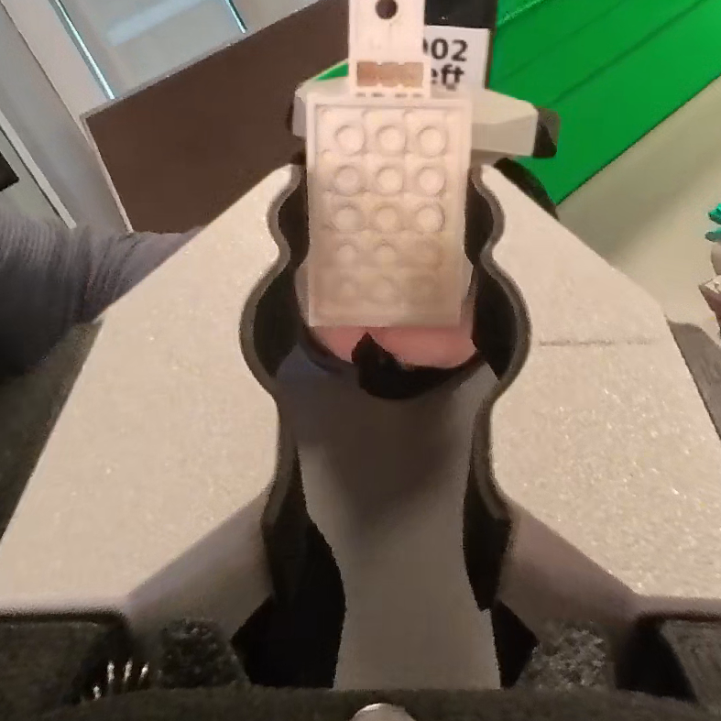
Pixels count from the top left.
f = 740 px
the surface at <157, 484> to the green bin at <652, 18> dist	41 centimeters
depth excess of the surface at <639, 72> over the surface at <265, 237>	28 centimeters
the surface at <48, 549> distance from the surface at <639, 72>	41 centimeters
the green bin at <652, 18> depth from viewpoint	38 centimeters
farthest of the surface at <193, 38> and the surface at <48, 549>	the surface at <193, 38>
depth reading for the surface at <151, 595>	7 centimeters
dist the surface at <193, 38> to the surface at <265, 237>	337 centimeters
